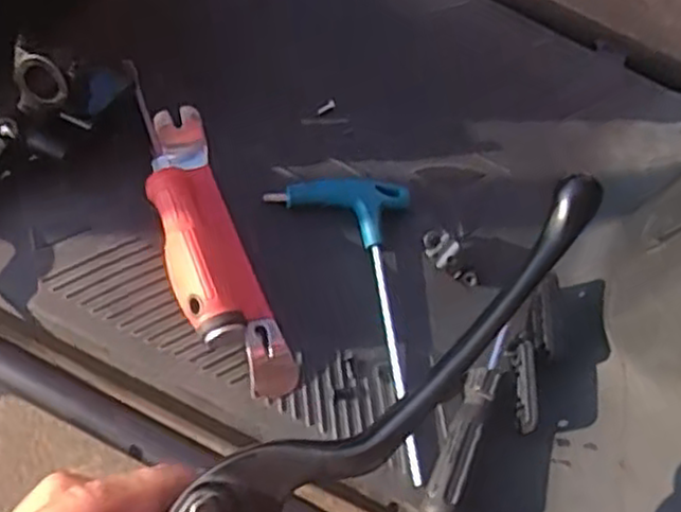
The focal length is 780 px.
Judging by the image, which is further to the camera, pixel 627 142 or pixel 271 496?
pixel 627 142

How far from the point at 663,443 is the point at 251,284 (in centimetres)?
25.1

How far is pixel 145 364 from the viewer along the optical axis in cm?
45.9

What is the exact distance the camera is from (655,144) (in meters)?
0.59

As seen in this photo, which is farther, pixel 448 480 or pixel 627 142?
pixel 627 142

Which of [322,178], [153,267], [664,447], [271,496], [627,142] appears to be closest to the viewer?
[271,496]

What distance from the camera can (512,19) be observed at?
635 millimetres

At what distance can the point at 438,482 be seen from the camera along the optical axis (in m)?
0.43

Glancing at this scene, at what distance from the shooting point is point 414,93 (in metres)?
0.58

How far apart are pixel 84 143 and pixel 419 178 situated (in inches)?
8.84

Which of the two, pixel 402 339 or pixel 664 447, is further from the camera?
pixel 402 339

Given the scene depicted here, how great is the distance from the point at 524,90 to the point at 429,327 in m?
0.22

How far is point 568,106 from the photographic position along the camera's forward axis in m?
0.59

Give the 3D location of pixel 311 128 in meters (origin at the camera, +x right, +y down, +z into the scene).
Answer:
(-0.020, -0.088, 0.543)

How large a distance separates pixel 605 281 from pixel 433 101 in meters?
0.18

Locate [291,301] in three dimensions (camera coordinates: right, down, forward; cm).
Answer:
(-3.0, 2.8, 48.1)

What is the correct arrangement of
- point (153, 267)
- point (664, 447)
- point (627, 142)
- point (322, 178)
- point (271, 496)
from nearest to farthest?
1. point (271, 496)
2. point (664, 447)
3. point (153, 267)
4. point (322, 178)
5. point (627, 142)

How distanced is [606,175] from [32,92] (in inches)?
15.25

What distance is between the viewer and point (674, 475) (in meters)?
0.42

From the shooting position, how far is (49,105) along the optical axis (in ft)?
1.47

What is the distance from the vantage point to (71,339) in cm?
45.8

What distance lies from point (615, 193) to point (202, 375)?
309 mm

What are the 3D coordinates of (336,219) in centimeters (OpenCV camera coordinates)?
(-0.3, -2.4, 51.2)
